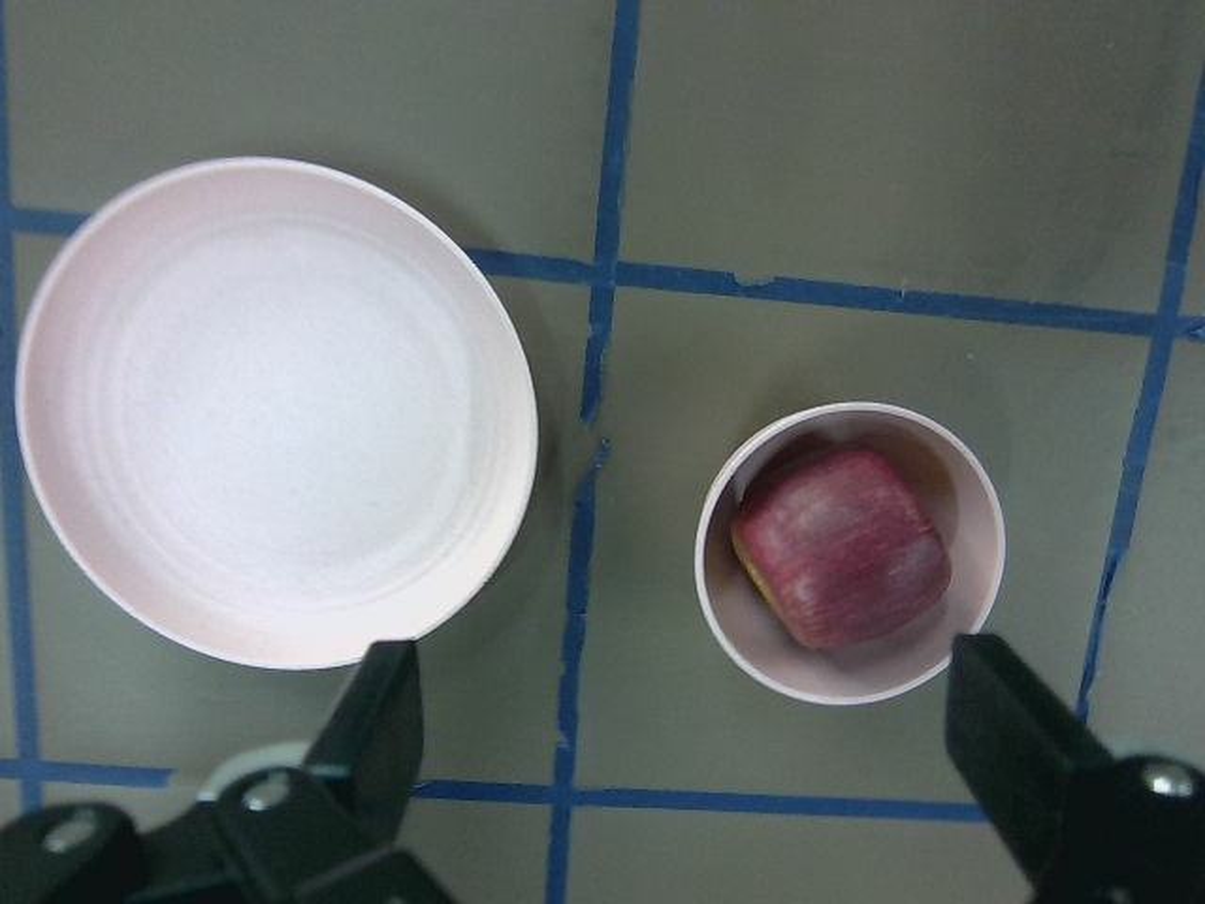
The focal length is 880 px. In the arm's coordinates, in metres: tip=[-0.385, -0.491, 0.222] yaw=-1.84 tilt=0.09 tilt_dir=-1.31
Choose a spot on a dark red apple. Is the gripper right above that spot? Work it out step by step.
Dark red apple: pixel (838, 545)
Spot straight below the gripper: (617, 456)
Error right in the picture ≈ 0.075 m
Error up in the picture ≈ -0.022 m
Picture right, in the arm's axes = (cos(yaw), sin(yaw)) = (cos(-1.84), sin(-1.84)) = (-0.266, -0.964)
Picture up, in the arm's axes = (-sin(yaw), cos(yaw)) = (0.964, -0.266)
Move = error right · picture right + error up · picture up = 0.075 · (-0.266, -0.964) + (-0.022) · (0.964, -0.266) = (-0.041, -0.066) m
New position = tip + move = (-0.385, -0.491) + (-0.041, -0.066) = (-0.426, -0.557) m
Distance to move = √((-0.041)² + (-0.066)²) = 0.078 m
Lined up (within 0.02 m)? 0.078 ≥ 0.02, so no
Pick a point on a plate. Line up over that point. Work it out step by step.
Plate: pixel (277, 400)
Spot straight below the gripper: (617, 456)
Error right in the picture ≈ -0.139 m
Error up in the picture ≈ 0.028 m
Picture right, in the arm's axes = (cos(yaw), sin(yaw)) = (cos(-1.84), sin(-1.84)) = (-0.266, -0.964)
Picture up, in the arm's axes = (-sin(yaw), cos(yaw)) = (0.964, -0.266)
Move = error right · picture right + error up · picture up = -0.139 · (-0.266, -0.964) + 0.028 · (0.964, -0.266) = (0.064, 0.127) m
New position = tip + move = (-0.385, -0.491) + (0.064, 0.127) = (-0.321, -0.364) m
Distance to move = √(0.064² + 0.127²) = 0.142 m
Lined up before moving (within 0.02 m)? 0.142 ≥ 0.02, so no
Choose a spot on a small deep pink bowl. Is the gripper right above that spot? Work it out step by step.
Small deep pink bowl: pixel (944, 471)
Spot straight below the gripper: (617, 456)
Error right in the picture ≈ 0.125 m
Error up in the picture ≈ -0.002 m
Picture right, in the arm's axes = (cos(yaw), sin(yaw)) = (cos(-1.84), sin(-1.84)) = (-0.266, -0.964)
Picture up, in the arm's axes = (-sin(yaw), cos(yaw)) = (0.964, -0.266)
Move = error right · picture right + error up · picture up = 0.125 · (-0.266, -0.964) + (-0.002) · (0.964, -0.266) = (-0.035, -0.120) m
New position = tip + move = (-0.385, -0.491) + (-0.035, -0.120) = (-0.420, -0.611) m
Distance to move = √((-0.035)² + (-0.120)²) = 0.125 m
Lined up (within 0.02 m)? 0.125 ≥ 0.02, so no
